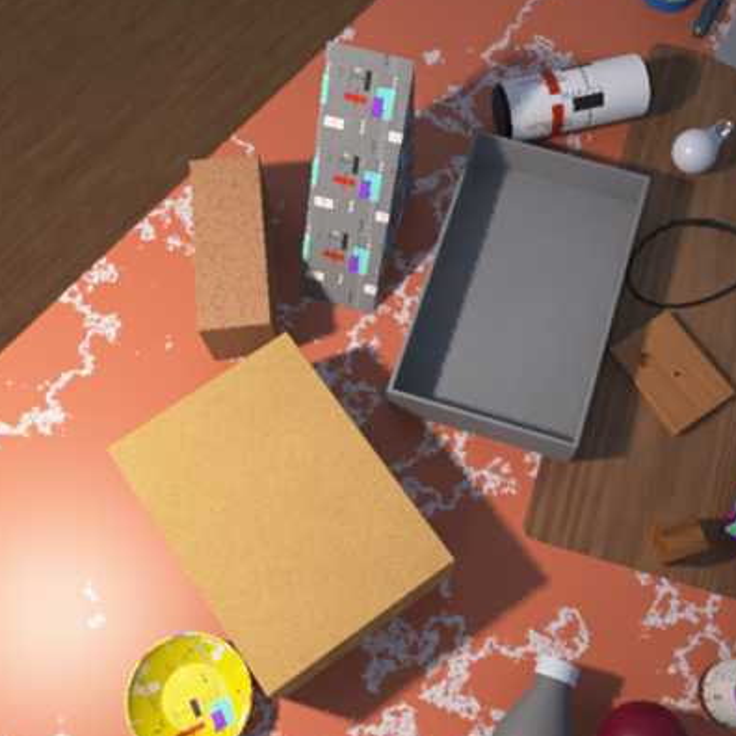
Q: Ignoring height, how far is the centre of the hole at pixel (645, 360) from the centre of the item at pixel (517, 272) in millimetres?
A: approximately 117 mm
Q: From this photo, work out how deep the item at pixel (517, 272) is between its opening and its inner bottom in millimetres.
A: approximately 40 mm
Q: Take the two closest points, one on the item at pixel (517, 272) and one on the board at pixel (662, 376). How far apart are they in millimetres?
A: approximately 7 mm
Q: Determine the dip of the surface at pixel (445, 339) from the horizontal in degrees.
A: approximately 0°
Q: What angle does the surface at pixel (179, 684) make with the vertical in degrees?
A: approximately 89°
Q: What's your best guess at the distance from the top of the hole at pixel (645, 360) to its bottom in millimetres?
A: approximately 6 mm
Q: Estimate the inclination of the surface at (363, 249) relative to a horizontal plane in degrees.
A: approximately 51°
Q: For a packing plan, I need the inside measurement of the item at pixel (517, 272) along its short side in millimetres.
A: approximately 147 mm
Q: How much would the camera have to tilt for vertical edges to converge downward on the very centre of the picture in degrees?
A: approximately 20°
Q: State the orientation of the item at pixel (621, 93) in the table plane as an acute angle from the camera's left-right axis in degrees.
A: approximately 13°
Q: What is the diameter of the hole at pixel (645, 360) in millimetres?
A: approximately 13 mm
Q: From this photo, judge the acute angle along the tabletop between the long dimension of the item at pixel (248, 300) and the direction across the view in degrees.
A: approximately 84°
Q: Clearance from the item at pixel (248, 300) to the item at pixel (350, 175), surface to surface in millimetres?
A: approximately 17 mm
